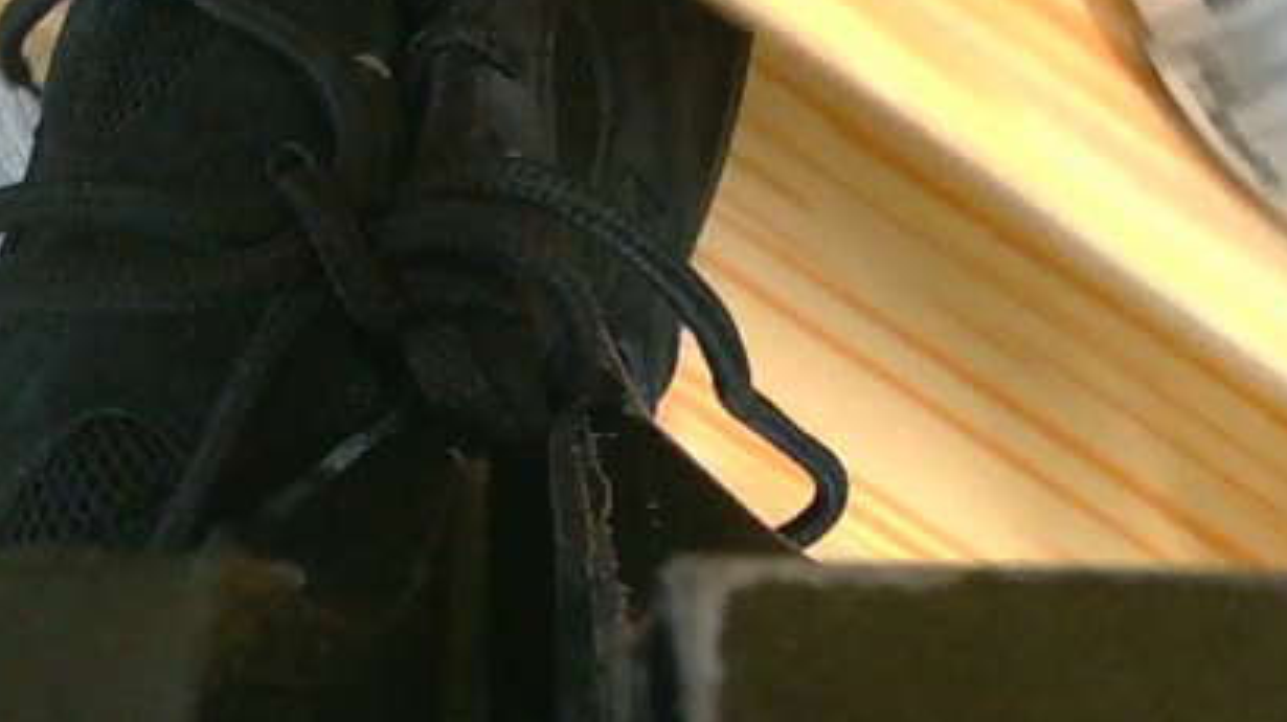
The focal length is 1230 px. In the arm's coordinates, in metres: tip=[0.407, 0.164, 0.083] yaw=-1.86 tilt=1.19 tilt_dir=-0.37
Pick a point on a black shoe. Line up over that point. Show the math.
Black shoe: at (378, 152)
Where the gripper would land: (526, 349)
Error right in the picture ≈ -0.021 m
Error up in the picture ≈ 0.011 m
Picture right, in the arm's axes = (cos(yaw), sin(yaw)) = (cos(-1.86), sin(-1.86)) = (-0.285, -0.958)
Picture up, in the arm's axes = (-sin(yaw), cos(yaw)) = (0.958, -0.285)
Move = error right × picture right + error up × picture up = -0.021 × (-0.285, -0.958) + 0.011 × (0.958, -0.285) = (0.017, 0.017) m
Target = tip + move = (0.407, 0.164) + (0.017, 0.017) = (0.424, 0.181) m
Length of the move = √(0.017² + 0.017²) = 0.024 m
Lined up to begin with (within 0.02 m)? 0.024 ≥ 0.02, so no
